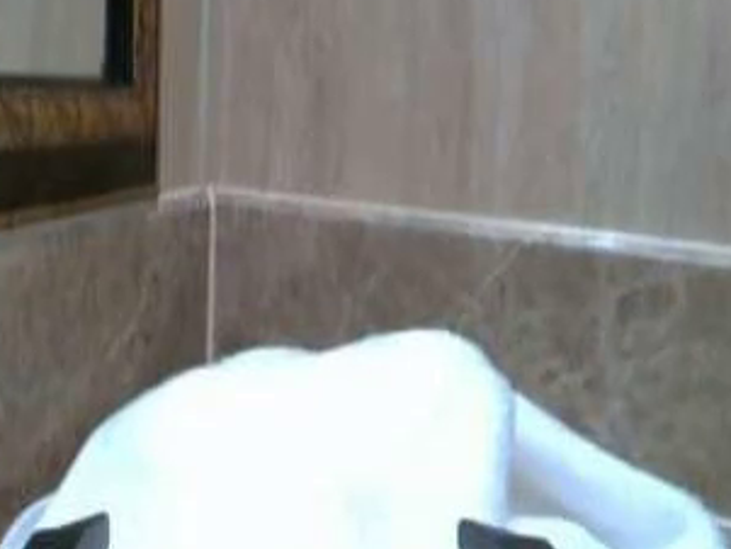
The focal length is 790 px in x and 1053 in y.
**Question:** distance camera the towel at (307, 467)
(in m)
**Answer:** The camera is 0.301 m from the towel at (307, 467).

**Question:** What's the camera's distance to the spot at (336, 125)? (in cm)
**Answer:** Estimated at 55.2 cm.

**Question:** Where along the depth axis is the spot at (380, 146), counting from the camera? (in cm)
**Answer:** 54.5 cm or so.

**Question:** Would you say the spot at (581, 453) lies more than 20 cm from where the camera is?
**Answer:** yes

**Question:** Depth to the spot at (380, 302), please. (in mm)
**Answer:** It's about 541 mm away.

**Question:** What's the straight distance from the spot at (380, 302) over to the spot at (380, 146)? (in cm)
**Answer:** 7.9 cm or so.

